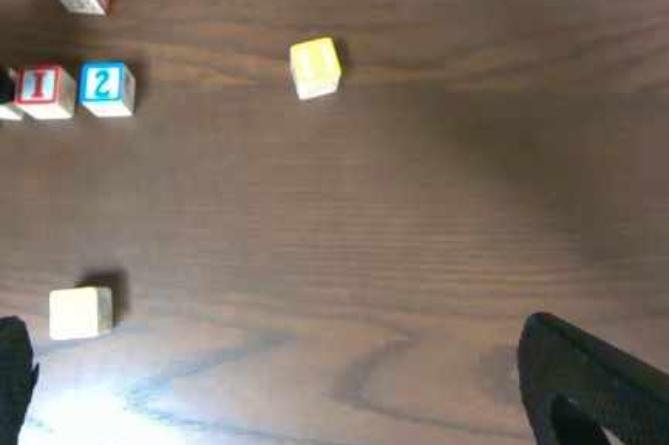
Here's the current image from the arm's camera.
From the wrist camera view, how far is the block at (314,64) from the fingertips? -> 28.0 centimeters from the fingertips.
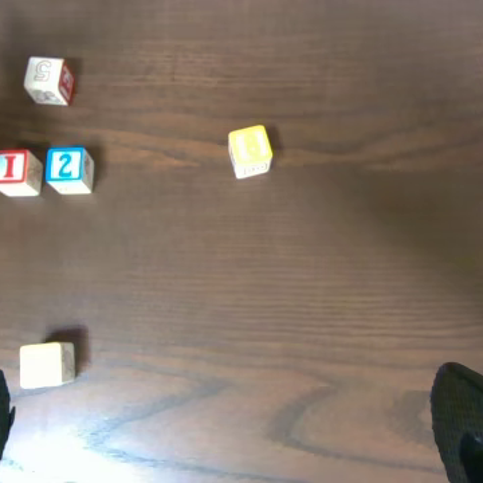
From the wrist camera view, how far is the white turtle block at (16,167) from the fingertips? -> 31.8 centimeters from the fingertips.
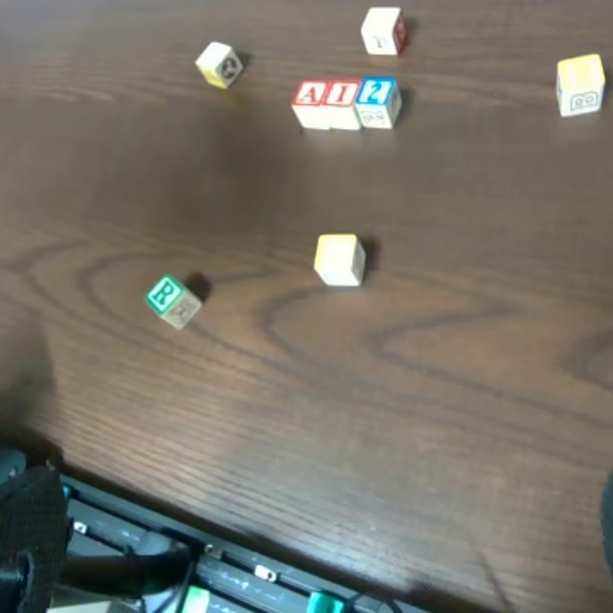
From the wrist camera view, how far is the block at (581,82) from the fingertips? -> 42.4 centimeters from the fingertips.
